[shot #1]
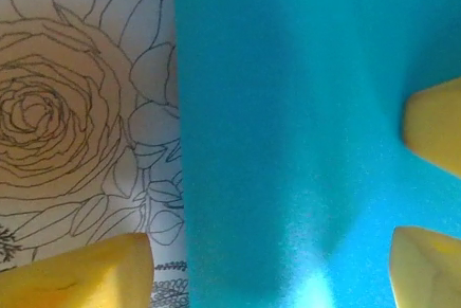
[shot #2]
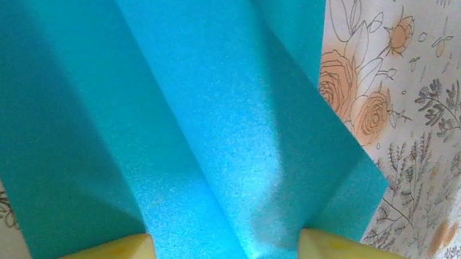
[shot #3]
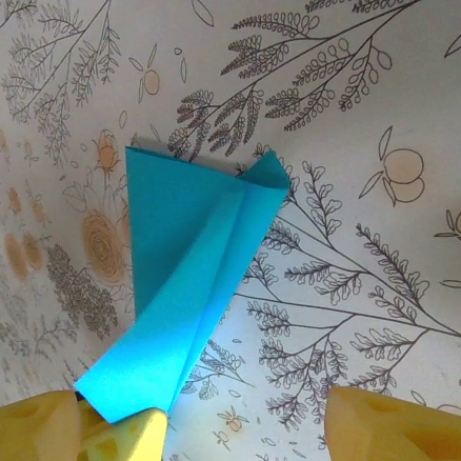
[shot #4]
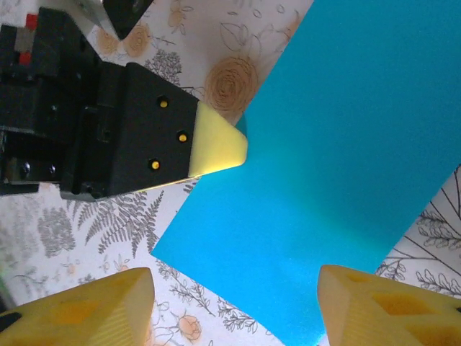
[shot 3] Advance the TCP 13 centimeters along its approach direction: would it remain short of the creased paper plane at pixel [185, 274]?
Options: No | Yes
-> No
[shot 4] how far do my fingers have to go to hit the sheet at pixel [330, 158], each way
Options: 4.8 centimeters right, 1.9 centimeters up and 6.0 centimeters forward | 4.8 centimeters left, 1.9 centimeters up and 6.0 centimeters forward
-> 4.8 centimeters right, 1.9 centimeters up and 6.0 centimeters forward
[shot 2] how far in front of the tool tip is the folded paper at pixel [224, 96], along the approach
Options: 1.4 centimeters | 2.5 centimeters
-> 1.4 centimeters
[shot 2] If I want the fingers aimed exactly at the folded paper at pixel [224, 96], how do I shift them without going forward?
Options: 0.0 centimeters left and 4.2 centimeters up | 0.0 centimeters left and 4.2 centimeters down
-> 0.0 centimeters left and 4.2 centimeters up
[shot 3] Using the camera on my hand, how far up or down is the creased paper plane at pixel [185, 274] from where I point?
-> 0.3 centimeters up.
